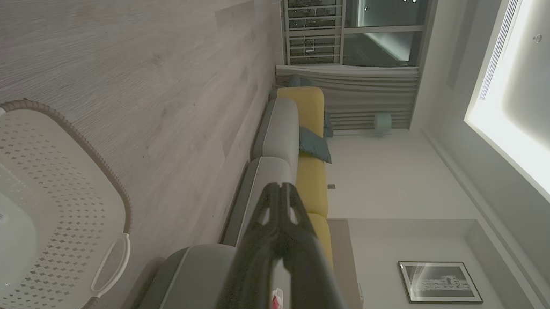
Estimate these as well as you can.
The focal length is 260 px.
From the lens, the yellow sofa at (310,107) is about 334 centimeters away.
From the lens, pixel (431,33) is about 372 centimeters away.
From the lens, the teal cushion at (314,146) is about 319 centimeters away.
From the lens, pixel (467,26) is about 356 centimeters away.
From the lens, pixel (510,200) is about 278 centimeters away.
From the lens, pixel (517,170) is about 264 centimeters away.
